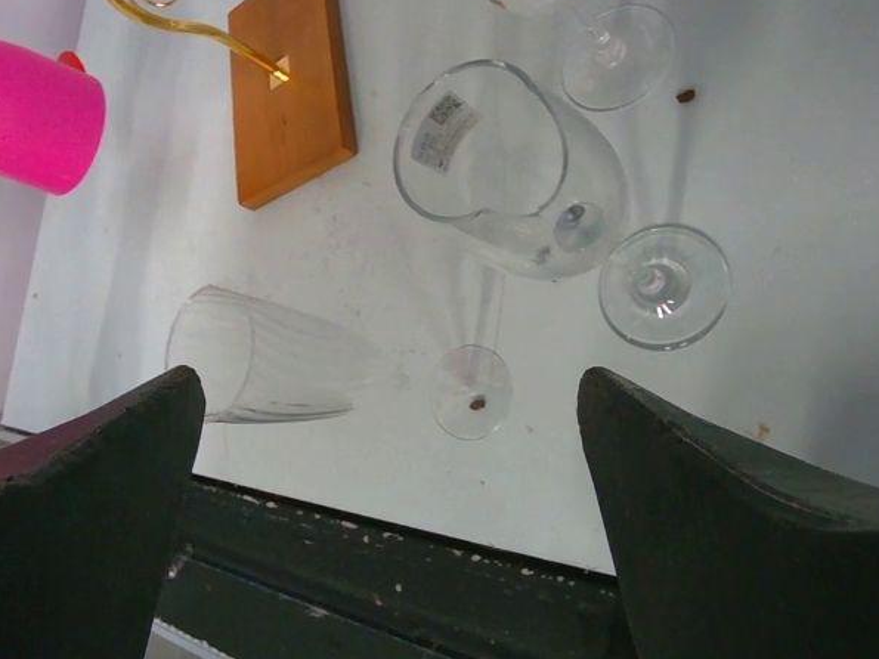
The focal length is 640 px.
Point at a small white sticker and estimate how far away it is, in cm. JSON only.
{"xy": [452, 115], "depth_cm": 19.6}
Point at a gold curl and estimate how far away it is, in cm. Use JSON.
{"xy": [126, 3], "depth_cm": 46.1}
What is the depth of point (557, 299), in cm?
38.1
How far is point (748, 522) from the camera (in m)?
0.08
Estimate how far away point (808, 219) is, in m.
0.31
